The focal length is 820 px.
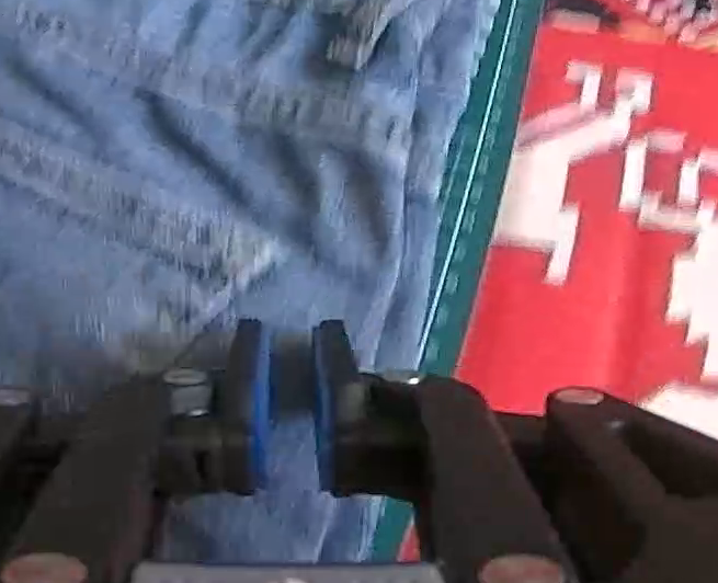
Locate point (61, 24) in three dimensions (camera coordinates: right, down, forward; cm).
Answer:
(-9.0, -7.9, 22.6)

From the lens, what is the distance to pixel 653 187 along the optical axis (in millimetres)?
214

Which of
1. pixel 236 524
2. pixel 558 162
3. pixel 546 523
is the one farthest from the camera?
pixel 558 162

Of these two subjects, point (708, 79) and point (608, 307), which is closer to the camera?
point (608, 307)

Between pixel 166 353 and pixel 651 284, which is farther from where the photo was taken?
pixel 651 284

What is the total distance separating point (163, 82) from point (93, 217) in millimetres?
45

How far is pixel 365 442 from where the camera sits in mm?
95

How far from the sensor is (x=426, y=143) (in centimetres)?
20.3

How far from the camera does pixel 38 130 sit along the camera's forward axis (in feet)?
0.70

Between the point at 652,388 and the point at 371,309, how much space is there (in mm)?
69

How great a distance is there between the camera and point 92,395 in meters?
0.17

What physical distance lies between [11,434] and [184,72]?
0.16 metres

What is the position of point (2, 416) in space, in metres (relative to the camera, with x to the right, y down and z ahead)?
(-0.037, 0.015, 0.081)

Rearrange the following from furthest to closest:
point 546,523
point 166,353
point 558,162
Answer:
point 558,162
point 166,353
point 546,523

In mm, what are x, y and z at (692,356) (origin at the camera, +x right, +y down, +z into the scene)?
(80, 18, 185)

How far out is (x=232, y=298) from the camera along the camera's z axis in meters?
0.18

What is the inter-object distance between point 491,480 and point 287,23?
18.0cm

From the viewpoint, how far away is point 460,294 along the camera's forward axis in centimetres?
19.9

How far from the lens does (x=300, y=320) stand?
17.8cm

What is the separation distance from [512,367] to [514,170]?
0.202 ft

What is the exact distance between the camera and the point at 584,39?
0.823 ft

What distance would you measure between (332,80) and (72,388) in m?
0.10

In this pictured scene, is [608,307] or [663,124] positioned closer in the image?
[608,307]
